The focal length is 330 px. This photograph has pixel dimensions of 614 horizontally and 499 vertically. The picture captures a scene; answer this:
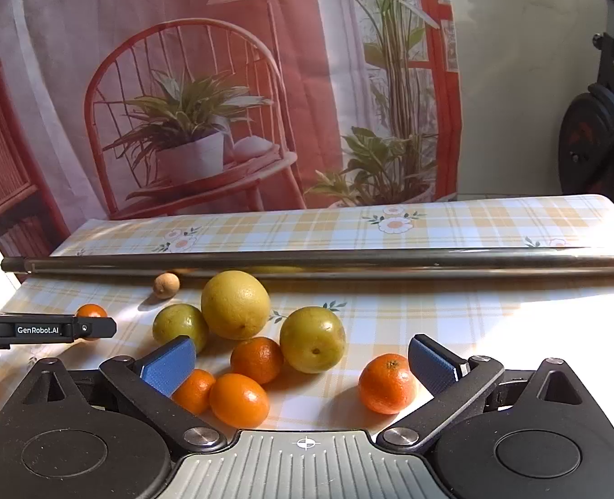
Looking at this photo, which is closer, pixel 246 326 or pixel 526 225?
pixel 246 326

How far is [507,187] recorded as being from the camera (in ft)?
3.900

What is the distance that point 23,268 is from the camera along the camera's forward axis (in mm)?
442

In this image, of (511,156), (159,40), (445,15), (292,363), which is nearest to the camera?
(292,363)

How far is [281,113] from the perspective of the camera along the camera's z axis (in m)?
0.671

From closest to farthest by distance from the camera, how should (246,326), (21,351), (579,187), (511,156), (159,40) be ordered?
(246,326)
(21,351)
(159,40)
(579,187)
(511,156)

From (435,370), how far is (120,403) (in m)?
0.099

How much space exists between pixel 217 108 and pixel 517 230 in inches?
22.15

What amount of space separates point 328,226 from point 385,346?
0.607ft

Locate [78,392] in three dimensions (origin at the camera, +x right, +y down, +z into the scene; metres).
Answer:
(-0.056, 0.035, 0.064)

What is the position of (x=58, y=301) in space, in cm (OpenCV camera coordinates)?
(-33.6, 6.8, 36.4)

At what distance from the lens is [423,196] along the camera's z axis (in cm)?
90.2

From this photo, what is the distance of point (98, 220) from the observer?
0.624 metres

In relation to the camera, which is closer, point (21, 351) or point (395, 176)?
point (21, 351)

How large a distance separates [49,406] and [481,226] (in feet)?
1.258

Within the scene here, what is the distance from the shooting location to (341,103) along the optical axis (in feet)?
2.322

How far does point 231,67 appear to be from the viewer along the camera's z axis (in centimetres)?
58.0

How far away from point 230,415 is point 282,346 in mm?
59

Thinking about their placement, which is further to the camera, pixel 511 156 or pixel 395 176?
pixel 511 156

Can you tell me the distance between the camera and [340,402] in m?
0.209

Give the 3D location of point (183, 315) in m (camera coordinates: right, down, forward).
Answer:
(-0.097, 0.051, 0.250)

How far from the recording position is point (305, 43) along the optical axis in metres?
0.607

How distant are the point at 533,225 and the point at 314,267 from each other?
257 millimetres
